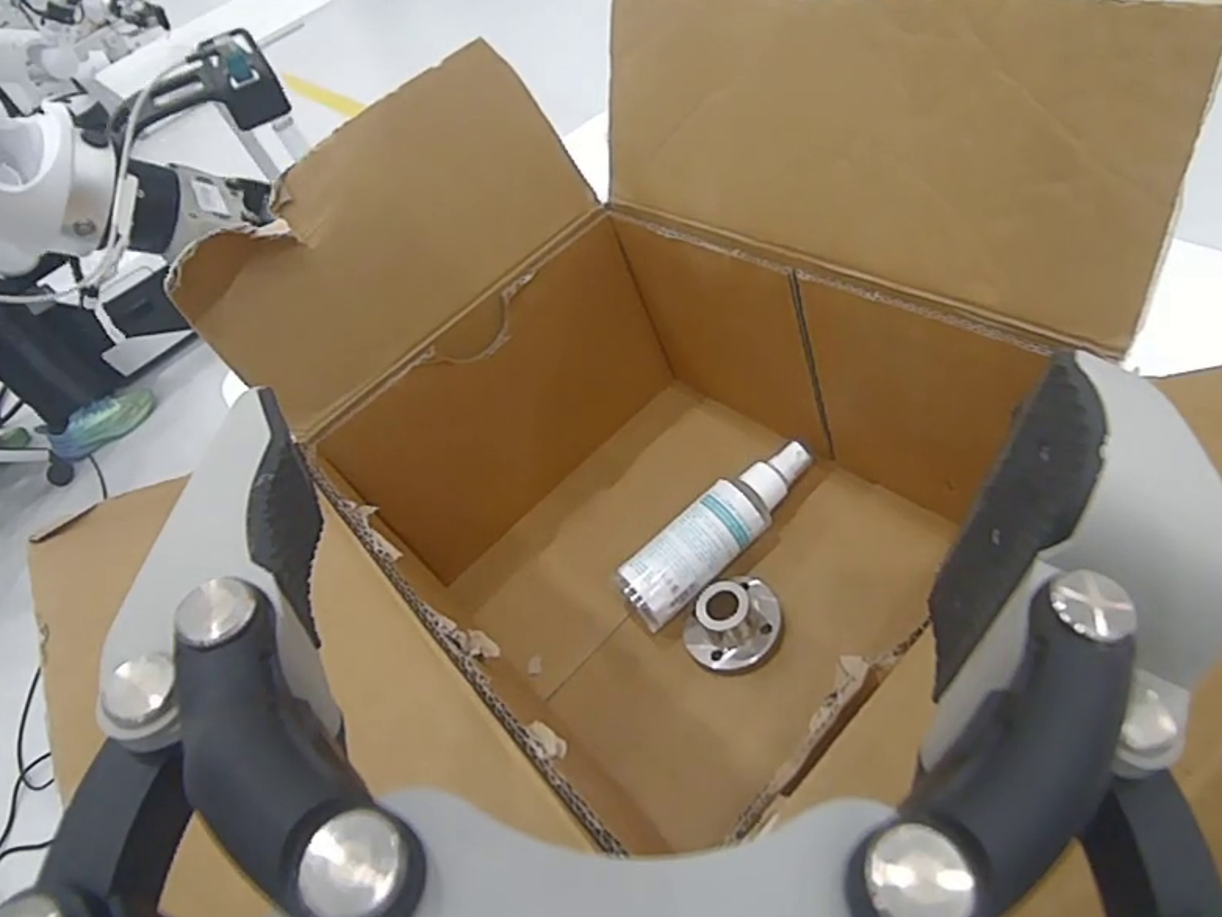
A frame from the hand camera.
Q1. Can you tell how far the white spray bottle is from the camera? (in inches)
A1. 16.6 in

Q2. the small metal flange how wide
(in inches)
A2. 2.2 in

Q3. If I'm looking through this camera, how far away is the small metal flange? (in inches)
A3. 15.2 in

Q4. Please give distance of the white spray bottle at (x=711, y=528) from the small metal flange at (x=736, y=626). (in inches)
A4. 2.2 in

